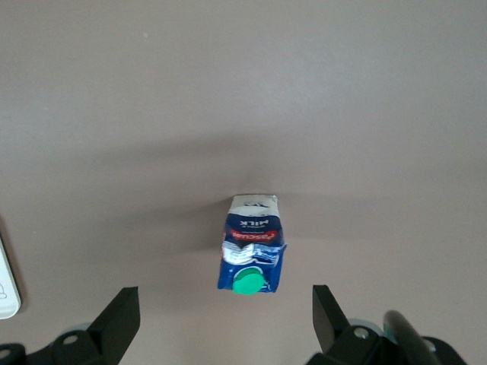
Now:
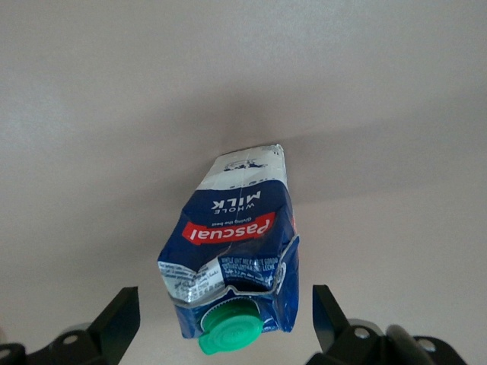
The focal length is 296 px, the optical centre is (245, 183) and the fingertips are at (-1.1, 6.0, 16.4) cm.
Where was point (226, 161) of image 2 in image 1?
[243, 199]
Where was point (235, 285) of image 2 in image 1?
[257, 258]
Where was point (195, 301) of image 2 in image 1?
[238, 262]
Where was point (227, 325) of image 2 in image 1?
[249, 278]
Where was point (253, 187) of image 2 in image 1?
[262, 217]
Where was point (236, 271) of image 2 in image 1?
[259, 252]
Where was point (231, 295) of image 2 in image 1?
[254, 263]
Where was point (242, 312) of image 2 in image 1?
[257, 273]
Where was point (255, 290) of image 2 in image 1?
[266, 261]
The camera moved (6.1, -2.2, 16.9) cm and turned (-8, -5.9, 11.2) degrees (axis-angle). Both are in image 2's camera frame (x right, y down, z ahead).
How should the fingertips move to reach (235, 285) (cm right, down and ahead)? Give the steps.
In image 1: (257, 258)
Lens distortion: small
Corrected for the turn = (257, 258) rotated by (8, 5.9, -11.2) degrees = (297, 209)
Shift in y = 209 − 285 = -76 px
Pixels from centre = 209 − 183 = 26 px
Depth = (focal length × move down − pixels from centre × move ahead) / shift = (296 × (-2.2) − 26 × 16.9) / (-76) = (-651.2 − 439.4) / (-76) = -1090.6 / (-76) = 14.3 cm
Right of the camera = (x − centre x) × depth / focal length = (235 − 245) × 14.3 / 296 = -0.5 cm
Down from the camera = (y − centre y) × depth / focal length = (285 − 183) × 14.3 / 296 = 4.9 cm
From the fingertips = (right, down, depth) − fingertips = (-0.5, 4.9, 14.3) − (-1.1, 6.0, 16.4) = (0.6, -1.1, -2.1) cm
Between the fingers? maybe
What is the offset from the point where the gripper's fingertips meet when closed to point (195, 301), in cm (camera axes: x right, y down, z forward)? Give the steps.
In image 1: (238, 262)
Lens distortion: small
Corrected for the turn = (238, 262) rotated by (8, 5.9, -11.2) degrees = (279, 216)
Shift in y = 216 − 301 = -85 px
Pixels from centre = 216 − 183 = 33 px
Depth = (focal length × move down − pixels from centre × move ahead) / shift = (296 × (-2.2) − 33 × 16.9) / (-85) = (-651.2 − 557.7) / (-85) = -1208.9 / (-85) = 14.2 cm
Right of the camera = (x − centre x) × depth / focal length = (195 − 245) × 14.2 / 296 = -2.4 cm
Down from the camera = (y − centre y) × depth / focal length = (301 − 183) × 14.2 / 296 = 5.7 cm
From the fingertips = (right, down, depth) − fingertips = (-2.4, 5.7, 14.2) − (-1.1, 6.0, 16.4) = (-1.3, -0.3, -2.2) cm
Between the fingers? yes
